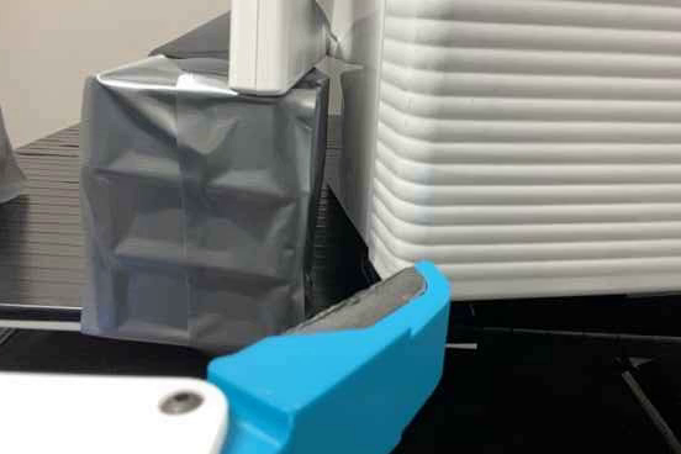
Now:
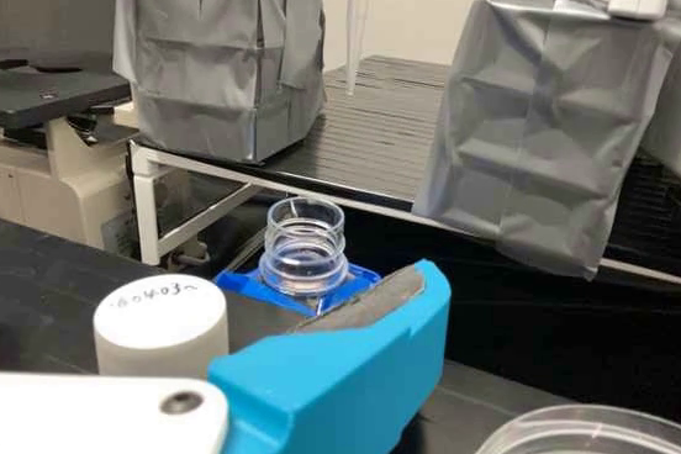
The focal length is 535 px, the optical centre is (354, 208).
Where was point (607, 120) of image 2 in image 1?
[266, 202]
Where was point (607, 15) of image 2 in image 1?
[234, 91]
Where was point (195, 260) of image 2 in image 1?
out of view
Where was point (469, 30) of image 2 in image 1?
[87, 113]
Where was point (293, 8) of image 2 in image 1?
out of view
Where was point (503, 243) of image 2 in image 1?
[199, 348]
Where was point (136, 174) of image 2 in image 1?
out of view
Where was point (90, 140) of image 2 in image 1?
out of view
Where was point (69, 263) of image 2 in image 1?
out of view
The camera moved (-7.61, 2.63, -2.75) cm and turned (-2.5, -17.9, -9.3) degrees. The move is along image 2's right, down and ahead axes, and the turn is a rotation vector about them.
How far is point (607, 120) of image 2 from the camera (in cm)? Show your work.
Match in image 1: (266, 202)
Lens distortion: small
Corrected for the turn = (266, 202) rotated by (2.5, 17.9, 9.3) degrees = (438, 178)
Shift in x = 438 - 607 = -169 px
Pixels from centre = 438 - 354 = 84 px
Depth = (focal length * move right - pixels from centre * move ahead) / shift = (535 * (-7.61) - 84 * (-2.75)) / (-169) = (-4071.35 - (-231)) / (-169) = -3840.35 / (-169) = 22.7 cm
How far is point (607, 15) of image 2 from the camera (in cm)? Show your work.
Match in image 1: (234, 91)
Lens distortion: small
Corrected for the turn = (234, 91) rotated by (2.5, 17.9, 9.3) degrees = (424, 64)
Shift in x = 424 - 607 = -183 px
Pixels from centre = 424 - 354 = 70 px
Depth = (focal length * move right - pixels from centre * move ahead) / shift = (535 * (-7.61) - 70 * (-2.75)) / (-183) = (-4071.35 - (-192.5)) / (-183) = -3878.85 / (-183) = 21.2 cm
